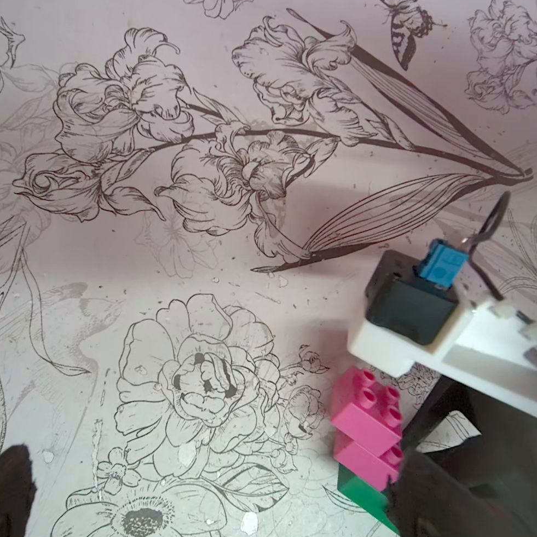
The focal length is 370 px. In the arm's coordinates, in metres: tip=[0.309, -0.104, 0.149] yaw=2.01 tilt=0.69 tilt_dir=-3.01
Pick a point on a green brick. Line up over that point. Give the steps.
Green brick: pixel (354, 488)
Going straight down, the gripper lands at: (160, 391)
Gap right in the picture ≈ 0.111 m
Gap up in the picture ≈ -0.050 m
Picture right, in the arm's axes = (cos(yaw), sin(yaw)) = (cos(2.01), sin(2.01)) = (-0.425, 0.905)
Picture up, in the arm's axes = (-sin(yaw), cos(yaw)) = (-0.905, -0.425)
Move = gap right · picture right + gap up · picture up = 0.111 · (-0.425, 0.905) + (-0.050) · (-0.905, -0.425) = (-0.002, 0.122) m
New position = tip + move = (0.309, -0.104) + (-0.002, 0.122) = (0.307, 0.018) m
Length of the move = √((-0.002)² + 0.122²) = 0.122 m
Lined up before moving (within 0.02 m)? 0.122 ≥ 0.02, so no
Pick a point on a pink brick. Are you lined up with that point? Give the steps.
Pink brick: pixel (365, 403)
Going straight down, the gripper lands at: (160, 391)
Gap right in the picture ≈ 0.104 m
Gap up in the picture ≈ -0.002 m
Picture right, in the arm's axes = (cos(yaw), sin(yaw)) = (cos(2.01), sin(2.01)) = (-0.425, 0.905)
Picture up, in the arm's axes = (-sin(yaw), cos(yaw)) = (-0.905, -0.425)
Move = gap right · picture right + gap up · picture up = 0.104 · (-0.425, 0.905) + (-0.002) · (-0.905, -0.425) = (-0.042, 0.095) m
New position = tip + move = (0.309, -0.104) + (-0.042, 0.095) = (0.267, -0.009) m
Length of the move = √((-0.042)² + 0.095²) = 0.104 m
Lined up (within 0.02 m)? 0.104 ≥ 0.02, so no
